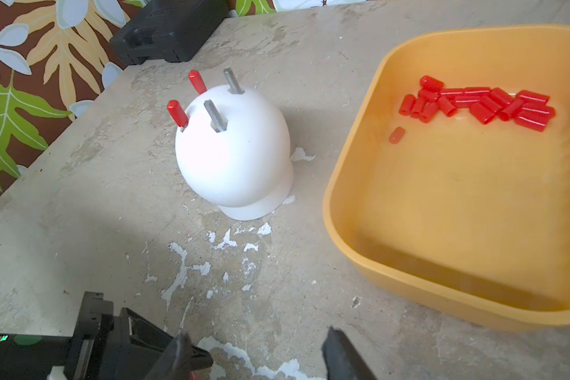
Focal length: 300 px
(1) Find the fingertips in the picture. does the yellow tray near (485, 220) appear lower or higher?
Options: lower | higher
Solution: higher
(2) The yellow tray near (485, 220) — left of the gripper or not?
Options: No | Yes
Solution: No
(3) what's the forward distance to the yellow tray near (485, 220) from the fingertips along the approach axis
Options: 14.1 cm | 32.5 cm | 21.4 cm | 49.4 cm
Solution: 14.1 cm
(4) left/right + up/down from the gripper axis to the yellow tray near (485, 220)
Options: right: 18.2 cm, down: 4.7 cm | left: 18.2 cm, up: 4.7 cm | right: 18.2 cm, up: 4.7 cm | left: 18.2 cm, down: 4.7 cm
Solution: right: 18.2 cm, down: 4.7 cm
